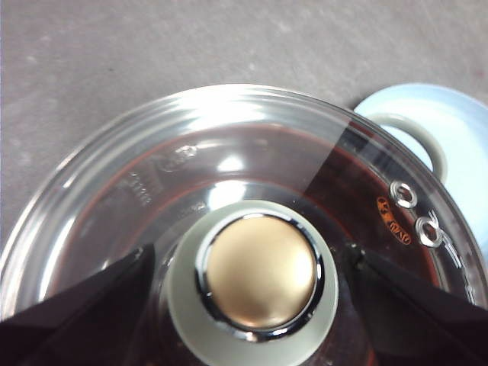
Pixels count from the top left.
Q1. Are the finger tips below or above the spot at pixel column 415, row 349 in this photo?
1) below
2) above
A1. 2)

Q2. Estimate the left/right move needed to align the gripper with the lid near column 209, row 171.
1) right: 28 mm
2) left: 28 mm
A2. 2)

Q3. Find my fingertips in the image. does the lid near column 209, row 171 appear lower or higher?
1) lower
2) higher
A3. 2)

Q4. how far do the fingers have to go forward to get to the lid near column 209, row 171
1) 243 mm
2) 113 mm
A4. 2)

